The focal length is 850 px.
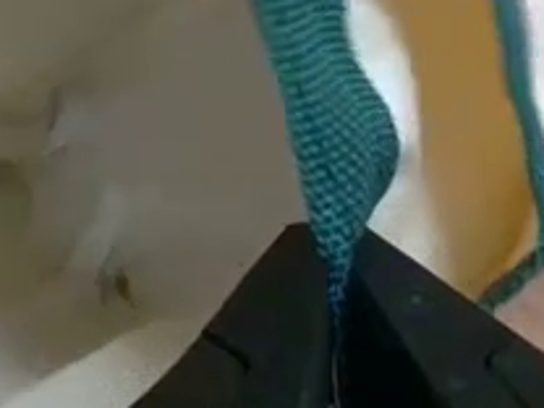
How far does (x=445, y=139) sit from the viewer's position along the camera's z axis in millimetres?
123

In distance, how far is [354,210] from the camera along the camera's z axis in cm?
9.8

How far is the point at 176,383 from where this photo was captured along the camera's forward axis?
0.07 meters

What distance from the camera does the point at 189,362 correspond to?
0.07 metres

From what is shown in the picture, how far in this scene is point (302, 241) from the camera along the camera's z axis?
0.10m

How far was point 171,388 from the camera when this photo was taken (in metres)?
0.07

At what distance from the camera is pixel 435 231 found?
0.12 metres

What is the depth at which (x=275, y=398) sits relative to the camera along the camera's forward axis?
0.07 meters

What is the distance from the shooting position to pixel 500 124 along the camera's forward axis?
0.412 ft
